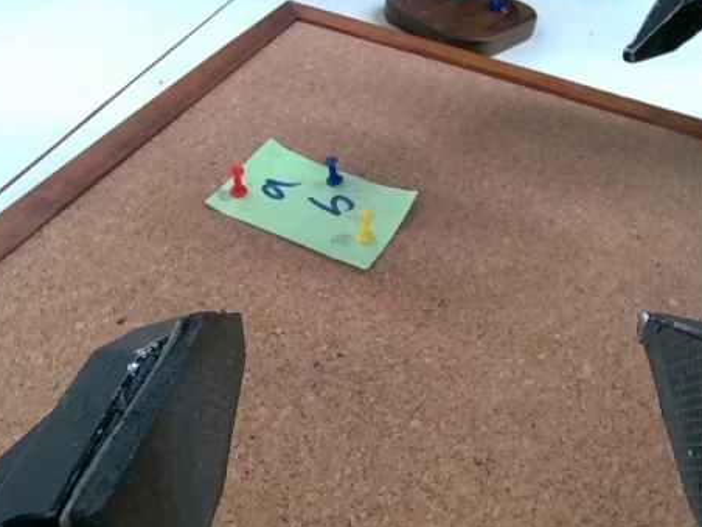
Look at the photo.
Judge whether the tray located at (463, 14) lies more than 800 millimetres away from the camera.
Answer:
No.
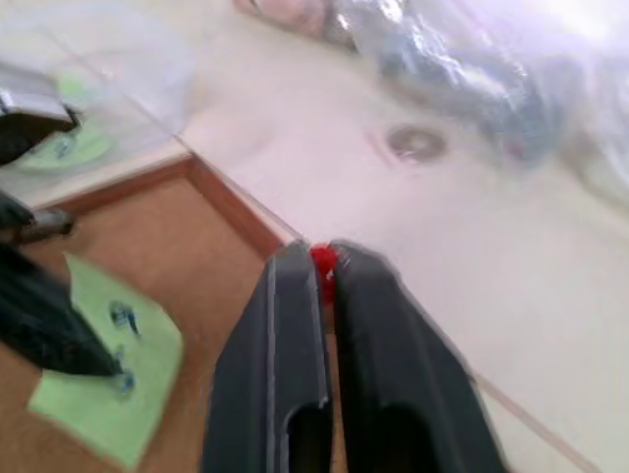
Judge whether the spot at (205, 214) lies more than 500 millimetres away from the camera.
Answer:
No.
